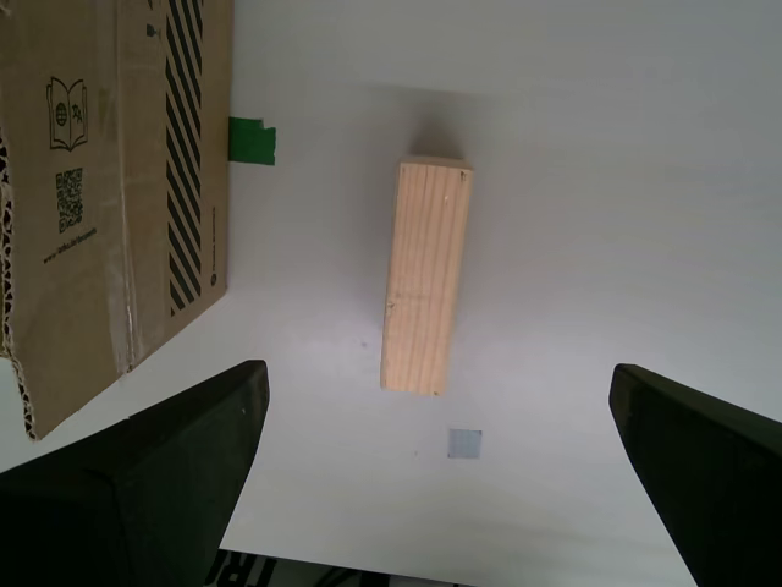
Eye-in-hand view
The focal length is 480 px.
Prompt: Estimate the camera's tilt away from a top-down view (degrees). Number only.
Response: 20

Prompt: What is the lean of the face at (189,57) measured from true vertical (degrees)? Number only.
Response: 0

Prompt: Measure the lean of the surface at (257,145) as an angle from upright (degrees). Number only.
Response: 87

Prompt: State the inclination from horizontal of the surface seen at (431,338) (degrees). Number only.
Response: 0

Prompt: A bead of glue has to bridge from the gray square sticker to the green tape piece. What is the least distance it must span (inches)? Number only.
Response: 8.7

